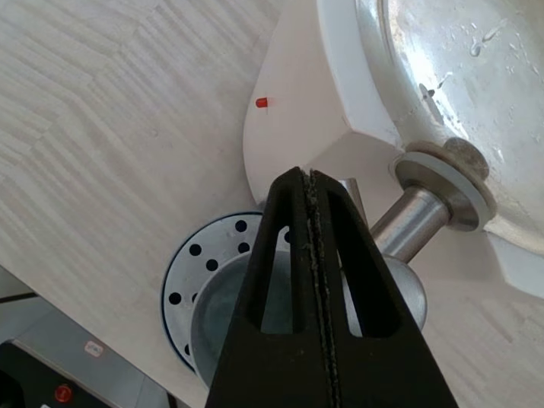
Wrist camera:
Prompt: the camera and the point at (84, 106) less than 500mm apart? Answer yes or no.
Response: Yes

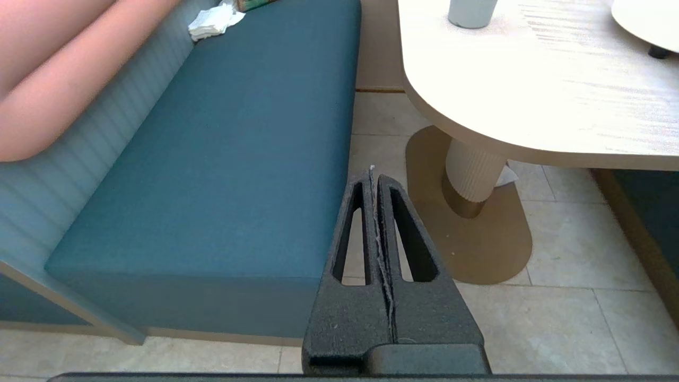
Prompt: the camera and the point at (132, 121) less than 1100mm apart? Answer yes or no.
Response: Yes

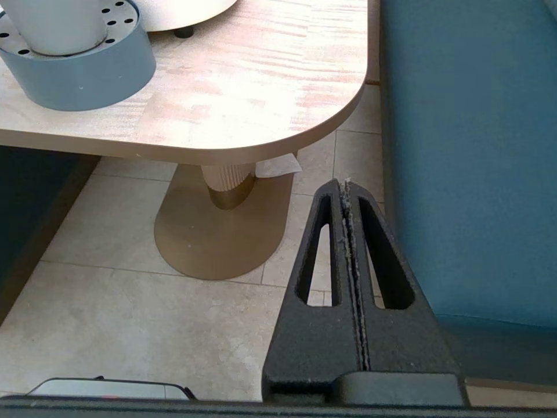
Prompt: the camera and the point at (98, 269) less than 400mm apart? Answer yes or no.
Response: No

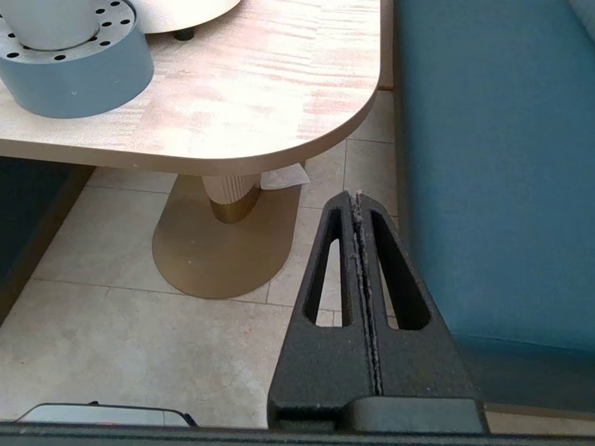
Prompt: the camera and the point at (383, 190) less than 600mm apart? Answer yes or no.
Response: No

